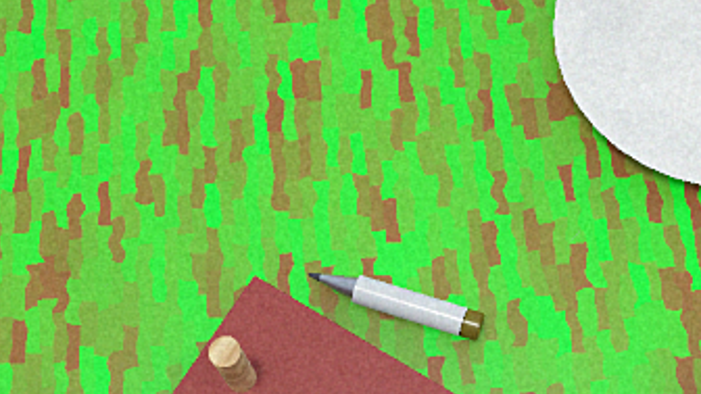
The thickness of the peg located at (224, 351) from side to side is 17 mm.
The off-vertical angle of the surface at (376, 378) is 90 deg.
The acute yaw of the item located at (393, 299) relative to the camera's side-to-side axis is 20 deg.
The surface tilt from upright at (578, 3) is 72 deg.
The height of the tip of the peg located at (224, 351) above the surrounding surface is 57 mm.
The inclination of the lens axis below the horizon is 67 deg.
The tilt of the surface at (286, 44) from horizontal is 0 deg.
